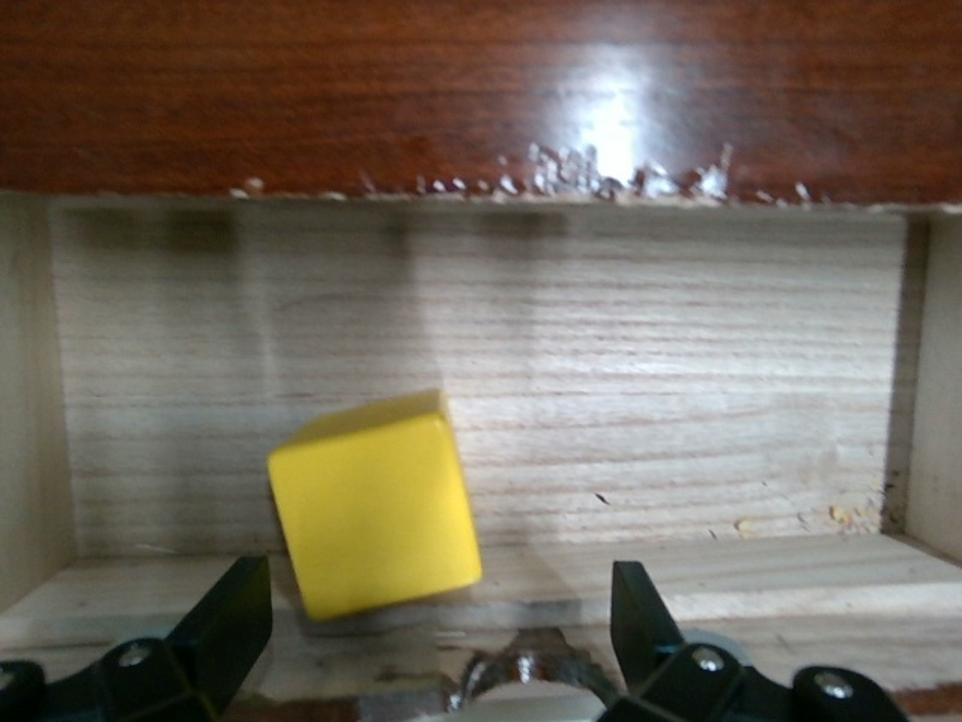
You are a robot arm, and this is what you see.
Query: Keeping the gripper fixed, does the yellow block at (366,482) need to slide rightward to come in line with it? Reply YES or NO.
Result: YES
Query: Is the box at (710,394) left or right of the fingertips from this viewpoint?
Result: right
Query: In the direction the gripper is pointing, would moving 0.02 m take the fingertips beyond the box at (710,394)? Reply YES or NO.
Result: NO
